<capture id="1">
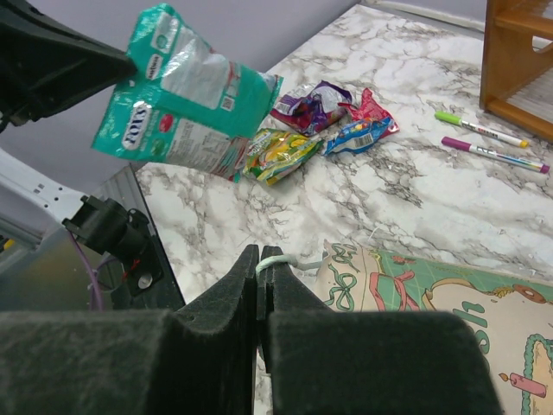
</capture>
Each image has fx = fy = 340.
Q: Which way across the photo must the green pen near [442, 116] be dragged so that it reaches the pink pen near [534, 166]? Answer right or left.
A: Right
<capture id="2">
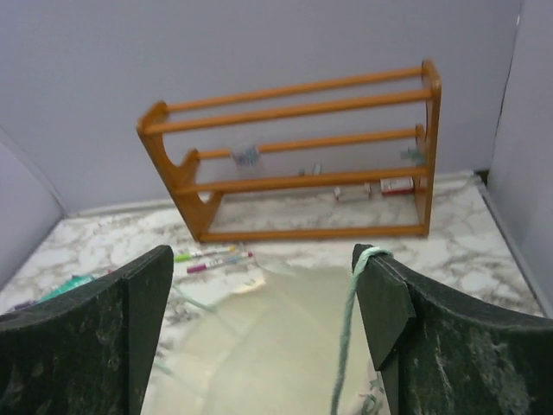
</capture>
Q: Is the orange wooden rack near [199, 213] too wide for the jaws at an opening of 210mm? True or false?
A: True
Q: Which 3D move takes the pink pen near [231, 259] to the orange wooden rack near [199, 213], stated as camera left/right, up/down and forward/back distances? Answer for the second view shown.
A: Left by 79mm, then up by 95mm, then forward by 49mm
